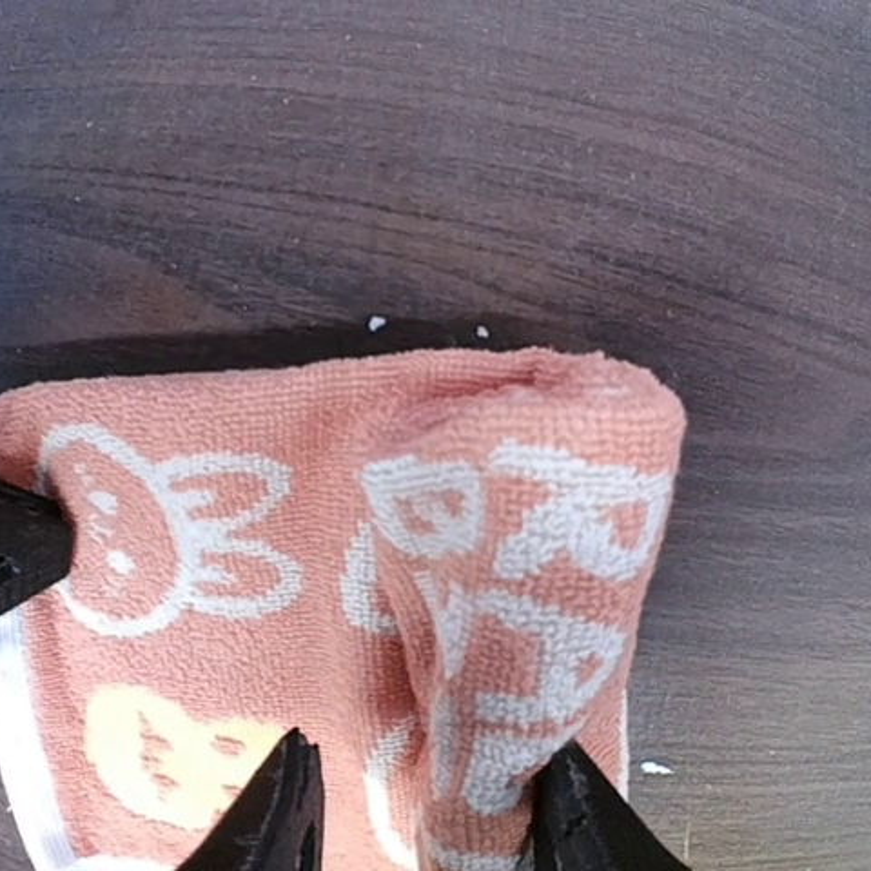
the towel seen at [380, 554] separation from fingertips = 0.04 metres.
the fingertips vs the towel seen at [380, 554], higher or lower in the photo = Lower.
